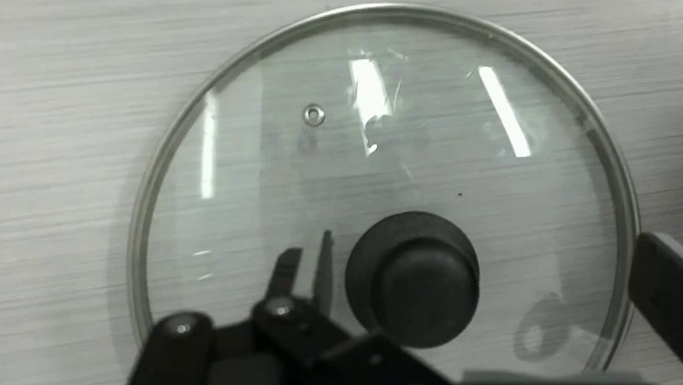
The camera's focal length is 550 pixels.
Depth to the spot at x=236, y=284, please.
26.9cm.
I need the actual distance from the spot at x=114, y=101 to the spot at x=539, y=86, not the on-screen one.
20.3cm.
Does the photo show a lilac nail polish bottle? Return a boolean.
False
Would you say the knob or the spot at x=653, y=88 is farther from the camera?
The spot at x=653, y=88.
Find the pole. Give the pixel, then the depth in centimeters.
Not in the image.
